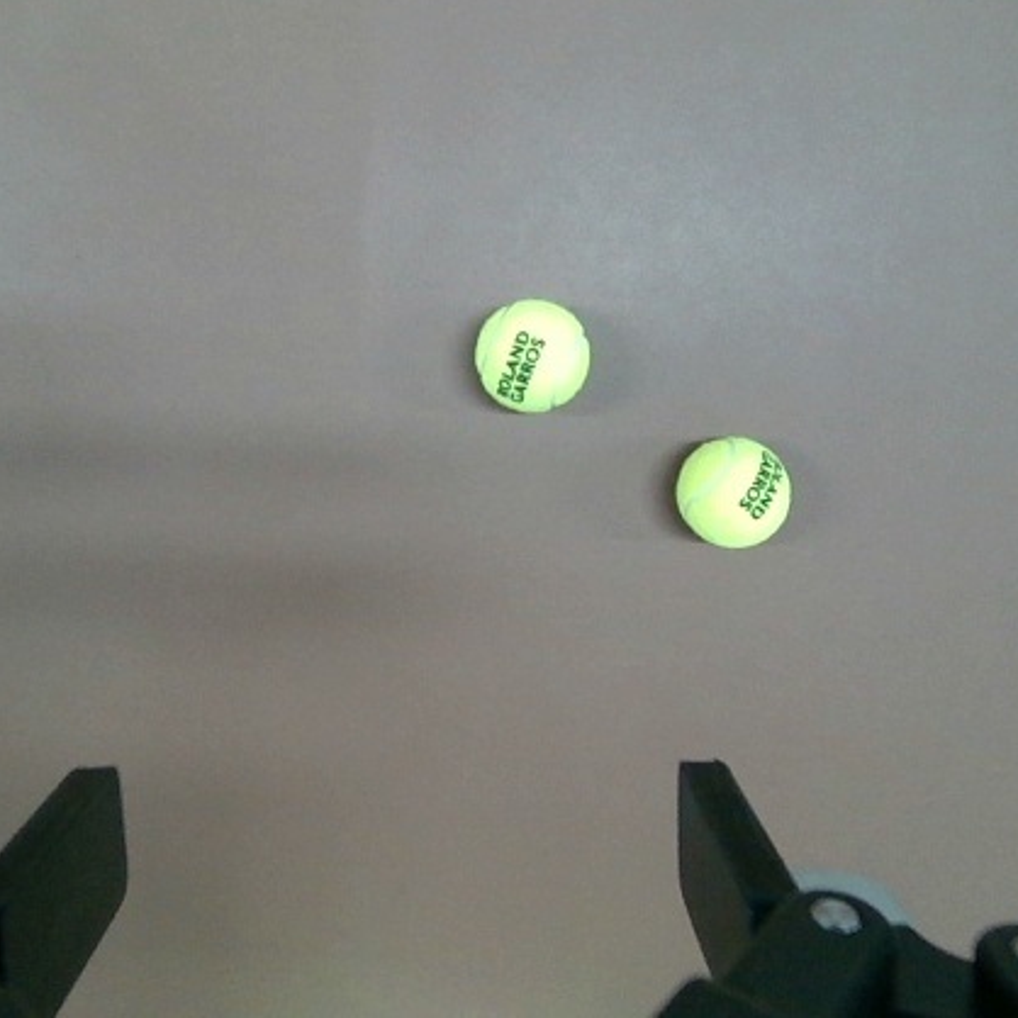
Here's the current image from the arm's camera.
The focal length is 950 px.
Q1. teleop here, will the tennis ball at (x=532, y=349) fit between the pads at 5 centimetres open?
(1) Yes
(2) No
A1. 2

